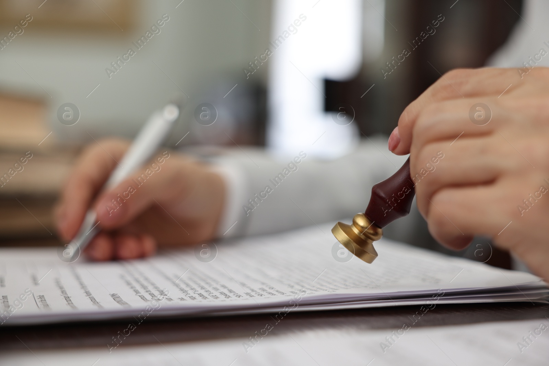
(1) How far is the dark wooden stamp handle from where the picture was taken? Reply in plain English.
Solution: The camera is 0.311 m from the dark wooden stamp handle.
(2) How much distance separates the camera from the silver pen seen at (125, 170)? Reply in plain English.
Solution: Roughly 0.434 m from the viewpoint.
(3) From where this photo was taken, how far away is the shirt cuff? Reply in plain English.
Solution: The shirt cuff sits about 0.517 m away.
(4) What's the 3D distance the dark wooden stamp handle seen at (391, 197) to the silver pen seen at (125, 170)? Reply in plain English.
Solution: I'd say 0.206 m.
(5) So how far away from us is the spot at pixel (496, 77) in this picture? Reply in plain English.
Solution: I'd say 0.301 m.
